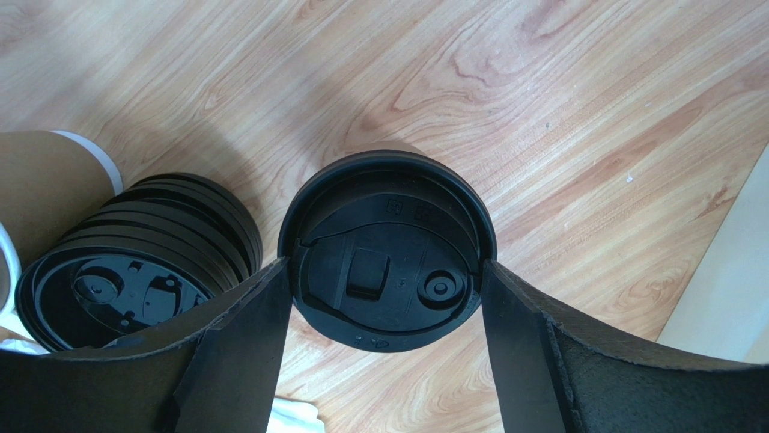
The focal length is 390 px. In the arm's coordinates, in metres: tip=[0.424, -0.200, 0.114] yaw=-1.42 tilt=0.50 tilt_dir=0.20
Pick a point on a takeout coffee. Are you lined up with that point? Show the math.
Takeout coffee: pixel (388, 261)
Spot straight below the gripper: (388, 269)
Offset right in the image ≈ 0.000 m
Offset up in the image ≈ 0.004 m
Image right, in the arm's axes = (cos(yaw), sin(yaw)) = (cos(-1.42), sin(-1.42)) = (0.150, -0.989)
Image up, in the arm's axes = (-sin(yaw), cos(yaw)) = (0.989, 0.150)
Move = offset right × image right + offset up × image up = 0.000 × (0.150, -0.989) + 0.004 × (0.989, 0.150) = (0.004, 0.001) m
Goal = tip + move = (0.424, -0.200) + (0.004, 0.001) = (0.428, -0.199) m
Length of the move = √(0.004² + 0.001²) = 0.004 m
Lined up (within 0.02 m)? 0.004 < 0.02, so yes
